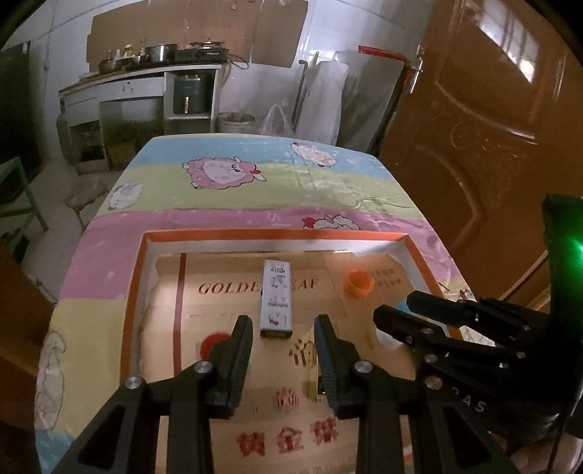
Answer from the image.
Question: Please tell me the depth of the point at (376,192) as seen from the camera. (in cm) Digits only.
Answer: 41.1

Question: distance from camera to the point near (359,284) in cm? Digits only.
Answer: 22.8

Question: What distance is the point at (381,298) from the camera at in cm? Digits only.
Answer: 23.0

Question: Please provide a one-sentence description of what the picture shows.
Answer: A black robotic gripper is positioned over a shallow tray holding a few small objects, on a table with a patterned cloth in a room with a counter and a wooden door.

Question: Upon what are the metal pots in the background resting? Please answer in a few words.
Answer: On the counter

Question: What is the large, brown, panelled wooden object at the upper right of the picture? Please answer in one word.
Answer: Door

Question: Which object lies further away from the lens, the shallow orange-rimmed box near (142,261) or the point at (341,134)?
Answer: point at (341,134)

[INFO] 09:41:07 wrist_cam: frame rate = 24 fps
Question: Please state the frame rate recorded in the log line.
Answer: The recorded frame rate is 24 fps.

